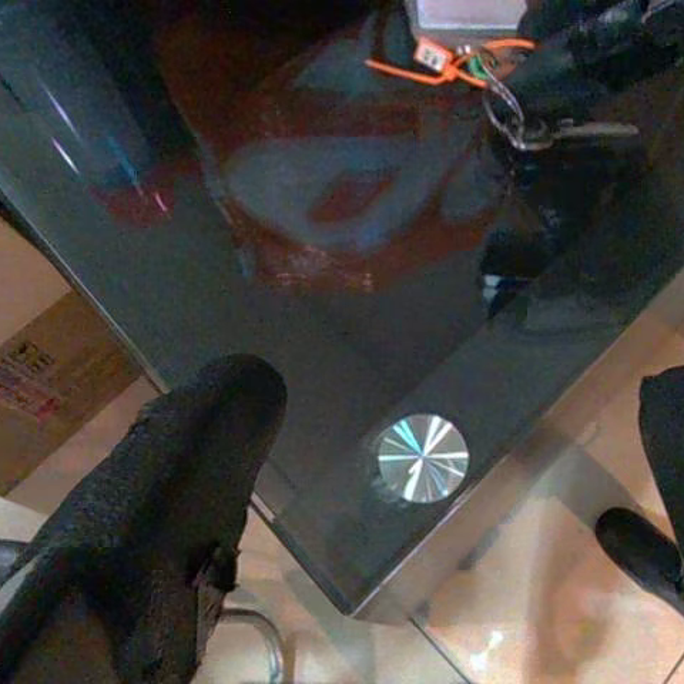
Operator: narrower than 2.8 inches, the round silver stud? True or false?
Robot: True.
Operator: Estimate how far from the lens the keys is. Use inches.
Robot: 9.7
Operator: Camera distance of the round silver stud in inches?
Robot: 7.6
